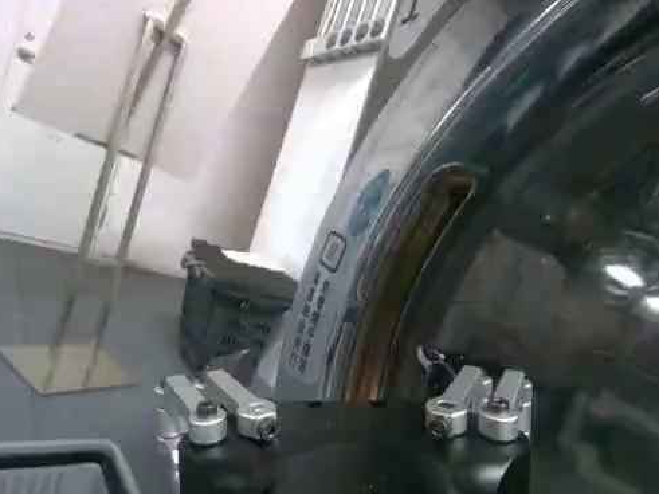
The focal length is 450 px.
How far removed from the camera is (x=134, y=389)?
1213mm

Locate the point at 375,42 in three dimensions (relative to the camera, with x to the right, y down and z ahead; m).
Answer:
(0.175, -0.788, 1.729)

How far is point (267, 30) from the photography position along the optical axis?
1441mm

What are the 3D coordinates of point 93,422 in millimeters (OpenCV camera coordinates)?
(-542, 401, 991)

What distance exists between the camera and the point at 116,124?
48.49 inches

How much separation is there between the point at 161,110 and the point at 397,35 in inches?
43.99

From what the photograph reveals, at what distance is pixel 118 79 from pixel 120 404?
34.03 inches

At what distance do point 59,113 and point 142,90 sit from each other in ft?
0.75

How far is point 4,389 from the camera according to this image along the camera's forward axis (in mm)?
1003

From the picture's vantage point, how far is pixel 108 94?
119.8 cm

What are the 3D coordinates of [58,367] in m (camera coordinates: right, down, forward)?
(-0.750, 0.331, 1.194)

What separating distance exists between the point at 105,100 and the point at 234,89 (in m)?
0.40

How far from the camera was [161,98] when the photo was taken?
1296 mm

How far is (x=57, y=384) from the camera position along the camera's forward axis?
110.4 cm

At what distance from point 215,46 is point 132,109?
0.32 meters

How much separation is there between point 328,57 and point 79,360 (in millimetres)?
1546

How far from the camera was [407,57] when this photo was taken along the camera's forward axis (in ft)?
1.13

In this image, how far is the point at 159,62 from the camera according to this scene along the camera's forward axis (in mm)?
1260
